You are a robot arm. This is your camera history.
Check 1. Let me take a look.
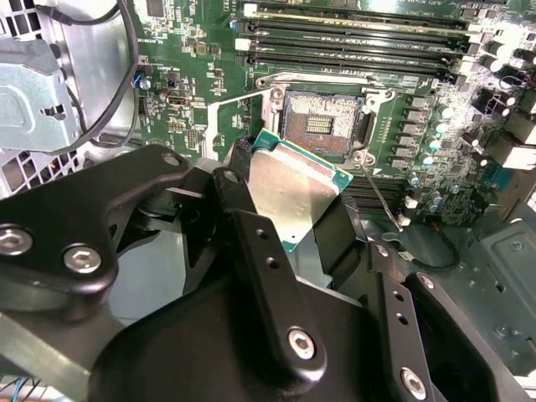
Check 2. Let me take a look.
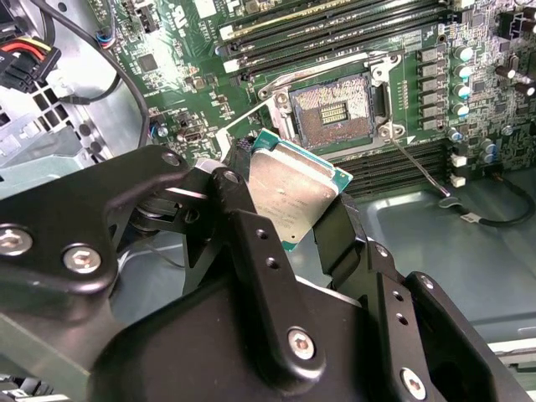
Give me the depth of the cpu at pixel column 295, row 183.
5.8 inches

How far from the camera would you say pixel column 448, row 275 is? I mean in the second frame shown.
8.8 inches

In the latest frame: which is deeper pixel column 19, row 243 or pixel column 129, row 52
Pixel column 129, row 52

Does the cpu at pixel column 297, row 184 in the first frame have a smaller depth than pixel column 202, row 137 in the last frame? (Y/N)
Y

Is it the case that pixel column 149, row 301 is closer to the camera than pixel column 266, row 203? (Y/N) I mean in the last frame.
N

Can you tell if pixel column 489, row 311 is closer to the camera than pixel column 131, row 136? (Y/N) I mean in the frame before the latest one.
Y

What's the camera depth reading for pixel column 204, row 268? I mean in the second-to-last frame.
4.0 inches

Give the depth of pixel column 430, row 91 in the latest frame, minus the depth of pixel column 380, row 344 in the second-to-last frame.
6.4 inches

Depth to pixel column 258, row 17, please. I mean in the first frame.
8.4 inches

